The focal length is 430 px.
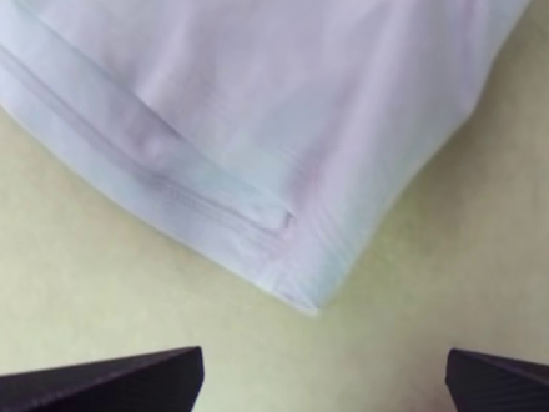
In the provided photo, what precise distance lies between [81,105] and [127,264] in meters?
0.061

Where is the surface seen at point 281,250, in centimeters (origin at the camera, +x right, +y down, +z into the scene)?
(0.2, 1.5, 14.6)

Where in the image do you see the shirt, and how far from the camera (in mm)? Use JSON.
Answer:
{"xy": [256, 144], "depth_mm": 145}

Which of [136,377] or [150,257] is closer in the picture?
[136,377]

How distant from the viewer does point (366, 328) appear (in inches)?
5.82

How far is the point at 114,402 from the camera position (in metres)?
0.066

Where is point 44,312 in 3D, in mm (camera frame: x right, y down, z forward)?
(-93, 40, 150)

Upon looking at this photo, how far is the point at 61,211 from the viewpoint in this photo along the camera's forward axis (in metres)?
0.148

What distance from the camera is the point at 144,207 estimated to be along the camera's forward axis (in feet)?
0.482

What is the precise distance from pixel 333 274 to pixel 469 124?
0.074m

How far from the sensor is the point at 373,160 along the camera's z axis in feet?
0.473

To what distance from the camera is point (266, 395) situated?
150 millimetres

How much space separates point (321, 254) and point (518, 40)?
11.4 cm

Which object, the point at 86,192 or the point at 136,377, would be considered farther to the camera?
the point at 86,192

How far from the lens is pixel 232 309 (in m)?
0.148

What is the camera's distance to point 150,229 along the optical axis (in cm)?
14.7

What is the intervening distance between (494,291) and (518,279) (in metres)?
0.011

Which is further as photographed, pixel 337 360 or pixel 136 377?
pixel 337 360
